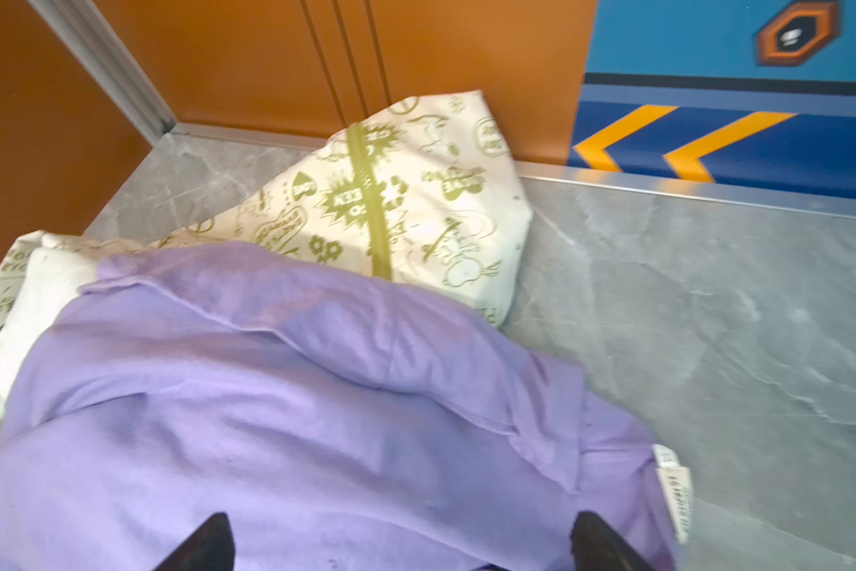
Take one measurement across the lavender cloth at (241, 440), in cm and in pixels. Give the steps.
Real size: about 37.6 cm
Edge pixels: (7, 414), (659, 488)
Size in pixels = sqrt((659 - 7)^2 + (488 - 414)^2) = 656 px
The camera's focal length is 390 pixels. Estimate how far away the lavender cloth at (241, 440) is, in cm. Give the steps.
Depth = focal length * real size / size in pixels = 390 * 37.6 / 656 = 22.4 cm
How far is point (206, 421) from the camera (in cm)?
18.2
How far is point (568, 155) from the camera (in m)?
0.42
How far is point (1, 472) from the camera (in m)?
0.19
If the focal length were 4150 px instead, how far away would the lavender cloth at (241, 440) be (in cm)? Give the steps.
Depth = focal length * real size / size in pixels = 4150 * 37.6 / 656 = 237.9 cm
